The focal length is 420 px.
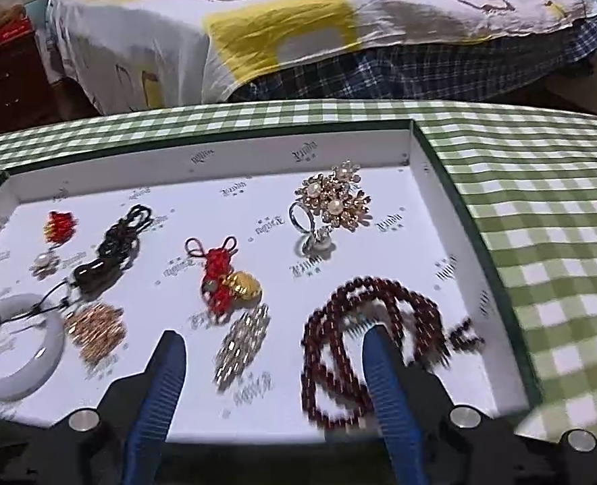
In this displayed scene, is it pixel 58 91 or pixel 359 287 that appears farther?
pixel 58 91

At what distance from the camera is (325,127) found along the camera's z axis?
276mm

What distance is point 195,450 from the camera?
0.12 meters

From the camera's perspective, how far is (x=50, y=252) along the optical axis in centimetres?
24.6

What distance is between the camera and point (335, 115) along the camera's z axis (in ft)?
1.30

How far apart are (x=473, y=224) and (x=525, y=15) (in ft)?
2.98

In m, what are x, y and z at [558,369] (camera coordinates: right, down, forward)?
(0.124, 0.060, 0.162)

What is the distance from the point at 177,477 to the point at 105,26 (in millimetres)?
935

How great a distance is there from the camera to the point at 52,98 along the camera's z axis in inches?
69.56

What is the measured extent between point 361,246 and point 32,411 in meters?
0.20

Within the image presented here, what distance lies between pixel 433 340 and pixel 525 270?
3.69 inches

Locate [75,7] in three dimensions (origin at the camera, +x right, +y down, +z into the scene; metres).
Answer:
(-0.775, -0.833, 1.136)

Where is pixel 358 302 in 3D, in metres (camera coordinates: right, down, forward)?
(0.028, 0.027, 0.186)

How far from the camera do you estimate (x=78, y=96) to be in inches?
74.37

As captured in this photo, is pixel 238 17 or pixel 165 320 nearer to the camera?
pixel 165 320

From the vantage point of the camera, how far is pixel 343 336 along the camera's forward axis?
18.6cm

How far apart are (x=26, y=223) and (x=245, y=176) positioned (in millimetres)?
180

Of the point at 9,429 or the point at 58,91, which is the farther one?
the point at 58,91

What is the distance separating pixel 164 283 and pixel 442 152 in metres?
0.24

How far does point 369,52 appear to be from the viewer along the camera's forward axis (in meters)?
0.54

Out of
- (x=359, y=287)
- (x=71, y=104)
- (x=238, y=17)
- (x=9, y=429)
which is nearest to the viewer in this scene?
(x=9, y=429)

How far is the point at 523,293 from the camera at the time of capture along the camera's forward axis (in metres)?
0.20

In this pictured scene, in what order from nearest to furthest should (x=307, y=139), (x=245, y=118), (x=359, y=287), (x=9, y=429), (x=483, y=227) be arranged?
(x=9, y=429) → (x=359, y=287) → (x=483, y=227) → (x=307, y=139) → (x=245, y=118)
